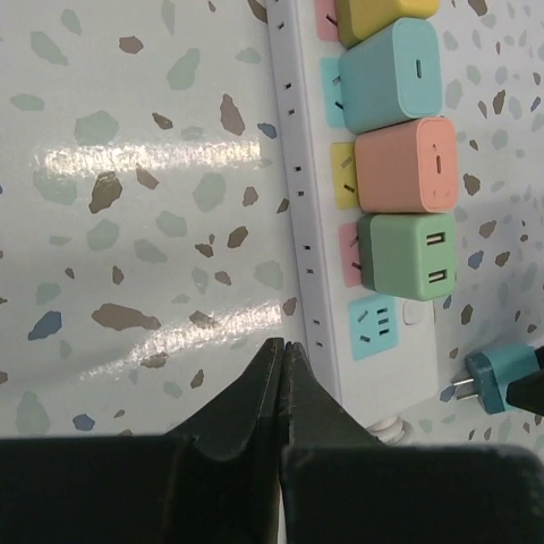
The power strip near (371, 340) is the target; the vertical direction the yellow cube socket near (360, 17) needs to travel in the image is down.
The plug near (406, 161) is the target; the vertical direction the power strip near (371, 340) needs to travel in the image is up.
